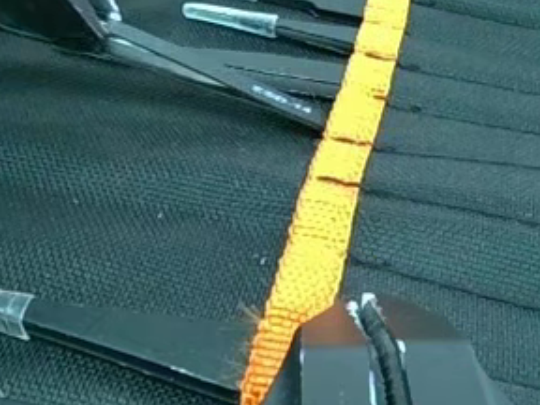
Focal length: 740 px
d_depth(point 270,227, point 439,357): 5.5 centimeters
